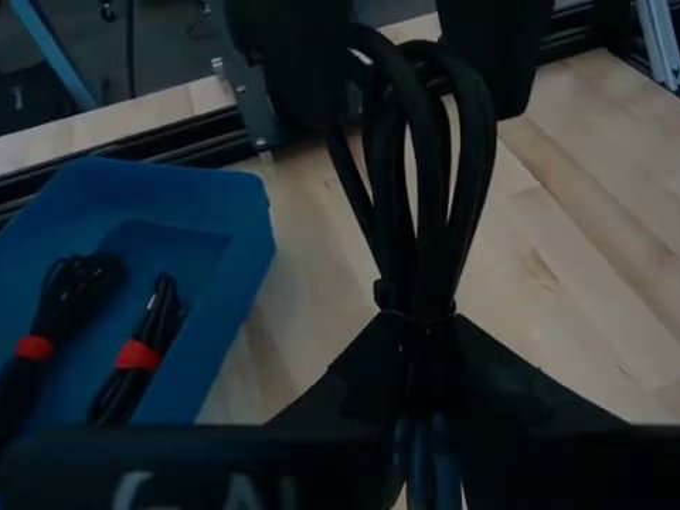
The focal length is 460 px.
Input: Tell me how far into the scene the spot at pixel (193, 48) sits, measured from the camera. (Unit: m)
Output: 2.440
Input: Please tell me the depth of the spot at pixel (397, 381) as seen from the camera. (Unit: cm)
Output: 7.5
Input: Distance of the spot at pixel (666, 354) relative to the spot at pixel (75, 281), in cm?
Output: 42.9
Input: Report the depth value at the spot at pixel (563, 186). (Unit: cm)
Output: 39.5
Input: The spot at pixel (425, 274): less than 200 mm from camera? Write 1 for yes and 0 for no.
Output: 1
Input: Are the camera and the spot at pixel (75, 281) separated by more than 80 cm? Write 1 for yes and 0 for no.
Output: 0
